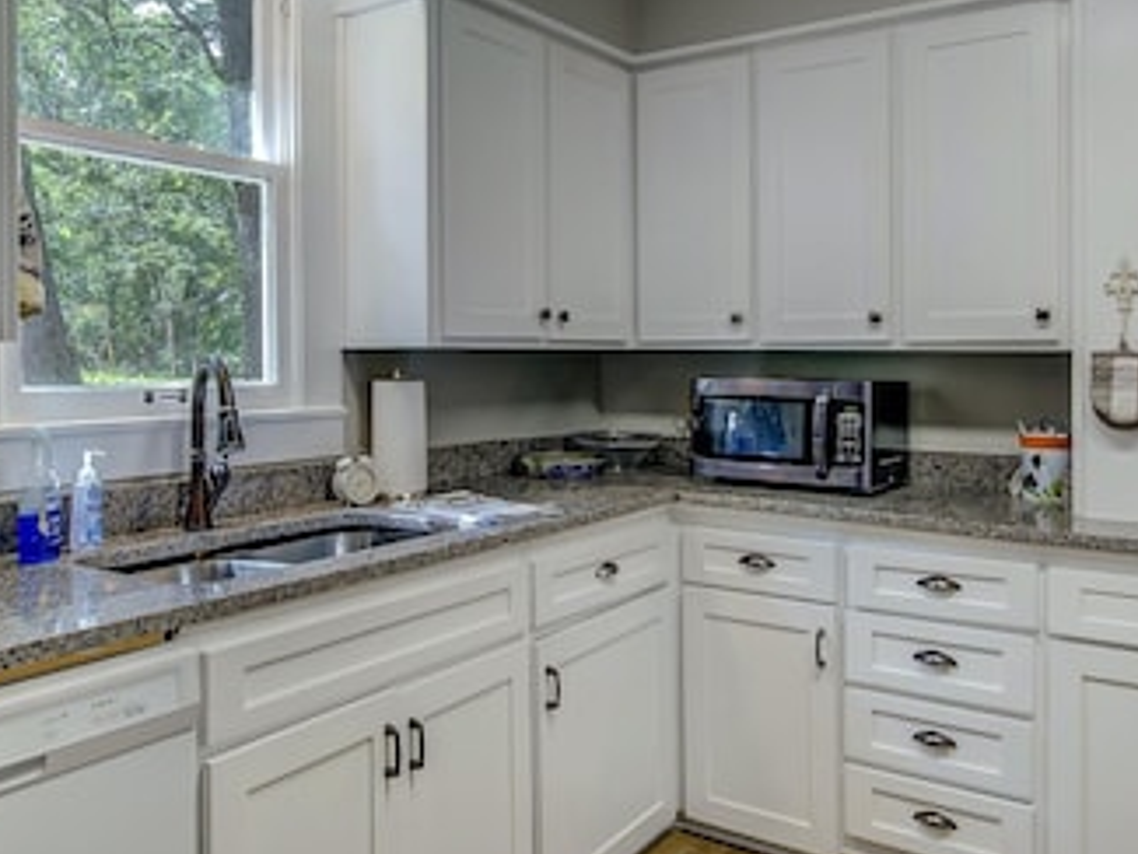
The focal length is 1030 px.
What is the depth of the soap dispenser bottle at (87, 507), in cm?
200.0
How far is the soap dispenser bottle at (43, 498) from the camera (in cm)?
190.4
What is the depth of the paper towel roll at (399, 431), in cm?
272.9
